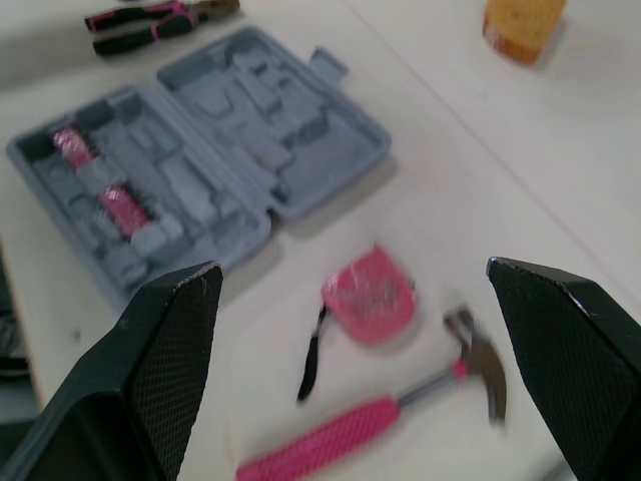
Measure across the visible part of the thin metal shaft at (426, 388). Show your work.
True size ≈ 4.2 cm
Edges: (397, 403), (454, 375)
Size in the image = √((454 − 397)² + (403 − 375)²) = 64 px
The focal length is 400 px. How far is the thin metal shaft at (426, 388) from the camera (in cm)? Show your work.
Distance from the camera = focal length × true size / size in the image = 400 × 4.2 / 64 = 26.2 cm
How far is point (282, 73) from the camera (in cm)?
37.1
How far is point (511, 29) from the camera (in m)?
0.41
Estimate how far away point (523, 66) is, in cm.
41.3
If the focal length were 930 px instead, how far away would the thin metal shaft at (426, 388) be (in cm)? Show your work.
Distance from the camera = focal length × true size / size in the image = 930 × 4.2 / 64 = 61.0 cm
